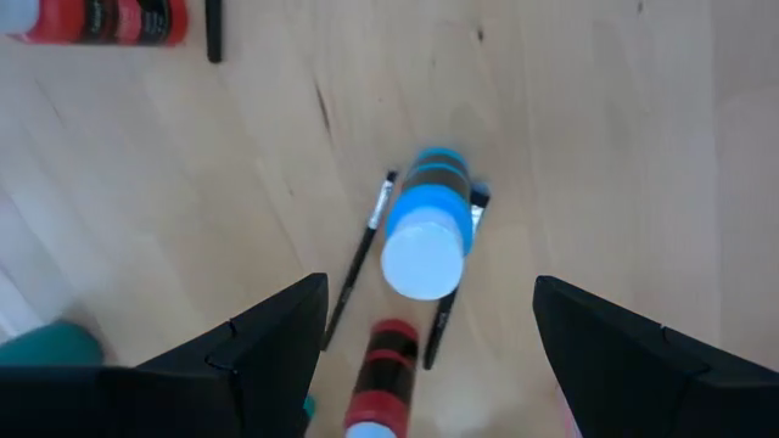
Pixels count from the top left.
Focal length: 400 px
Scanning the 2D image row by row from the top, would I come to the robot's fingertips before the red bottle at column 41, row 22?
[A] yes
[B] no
B
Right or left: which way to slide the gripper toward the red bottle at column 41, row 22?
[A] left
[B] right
A
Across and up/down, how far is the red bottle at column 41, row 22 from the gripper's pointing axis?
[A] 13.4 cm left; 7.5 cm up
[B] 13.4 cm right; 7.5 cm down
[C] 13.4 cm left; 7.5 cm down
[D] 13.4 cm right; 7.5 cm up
A
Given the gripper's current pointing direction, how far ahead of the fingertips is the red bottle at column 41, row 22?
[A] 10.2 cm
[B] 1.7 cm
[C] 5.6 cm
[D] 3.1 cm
C
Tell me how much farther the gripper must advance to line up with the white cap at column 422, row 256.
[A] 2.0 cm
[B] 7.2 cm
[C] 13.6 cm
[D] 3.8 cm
A
